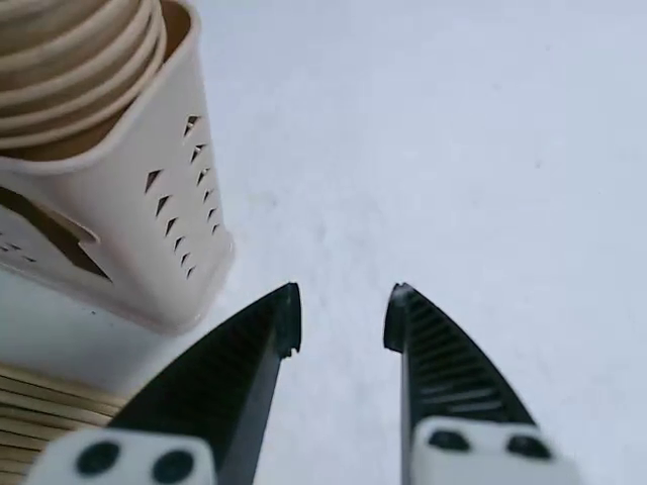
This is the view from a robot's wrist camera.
the spot at (357, 345) minus the basket @ (153, 201) depth: 10.4 cm
more distant: the cups @ (82, 50) or the spot at (130, 361): the spot at (130, 361)
real distance the spot at (559, 304) to the basket @ (153, 201): 24.5 cm
less depth (the spot at (215, 412) vs the spot at (559, 304)): the spot at (215, 412)
depth at the spot at (332, 467): 22.9 cm
the spot at (372, 28) depth value: 38.5 cm
depth reading for the spot at (106, 381): 23.6 cm
straight-line distance the spot at (106, 381) to the cups @ (82, 50): 18.5 cm
